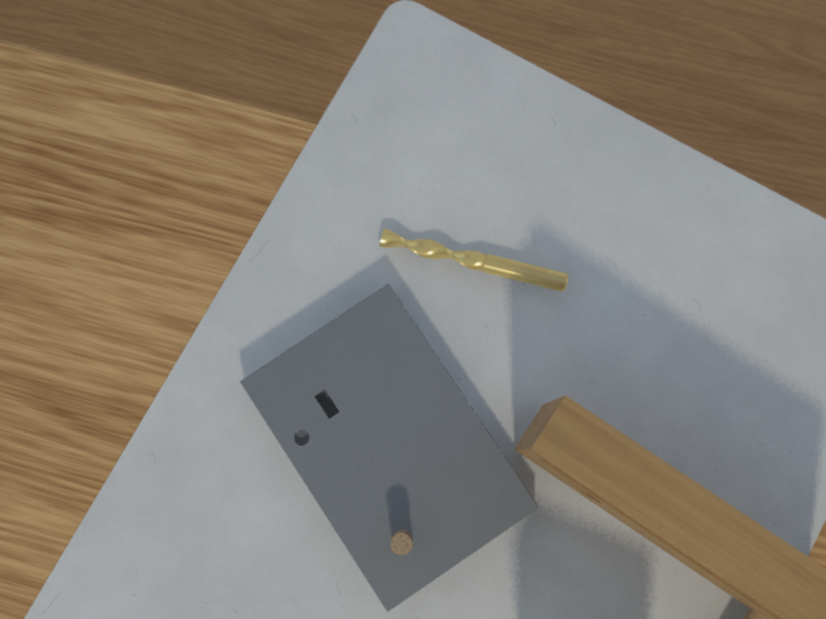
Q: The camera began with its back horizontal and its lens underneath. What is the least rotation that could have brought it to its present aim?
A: Roughly 7°
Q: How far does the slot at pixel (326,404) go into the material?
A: Roughly 1.2 centimeters
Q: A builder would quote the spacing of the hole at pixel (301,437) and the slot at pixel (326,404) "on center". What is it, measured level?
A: Roughly 2.0 centimeters
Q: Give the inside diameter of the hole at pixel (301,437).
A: Roughly 0.8 centimeters
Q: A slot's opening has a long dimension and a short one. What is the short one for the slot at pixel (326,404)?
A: Roughly 0.6 centimeters
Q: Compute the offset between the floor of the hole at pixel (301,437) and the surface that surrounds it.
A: Roughly 0.5 centimeters
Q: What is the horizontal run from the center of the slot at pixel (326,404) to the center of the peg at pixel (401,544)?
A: Roughly 7.5 centimeters
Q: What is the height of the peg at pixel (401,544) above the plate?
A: Roughly 2.4 centimeters
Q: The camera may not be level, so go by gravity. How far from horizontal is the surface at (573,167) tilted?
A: Roughly 0°
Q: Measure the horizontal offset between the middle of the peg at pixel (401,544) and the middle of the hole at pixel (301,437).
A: Roughly 7.0 centimeters
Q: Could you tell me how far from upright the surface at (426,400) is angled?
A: Roughly 90°
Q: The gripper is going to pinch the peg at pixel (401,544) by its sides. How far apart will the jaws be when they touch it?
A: Roughly 1.0 centimeters
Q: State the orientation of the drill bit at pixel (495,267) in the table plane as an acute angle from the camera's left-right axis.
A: Roughly 14°
